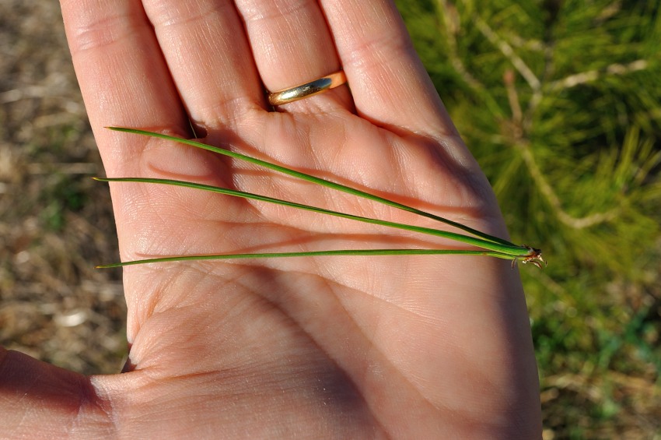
- how long is the gold ring seen at (307, 89)
Report lengths in cm. Number only.
= 2.1
- The gold ring seen at (307, 89) is how far from the camera (cm)? Number only.
= 22.2
- The green plant seen at (473, 239), length end to end (cm)? Number only.
= 9.8
- Give an estimate of the overall length of the long green needle seen at (316, 180). Report lengths in cm. Number only.
= 9.3
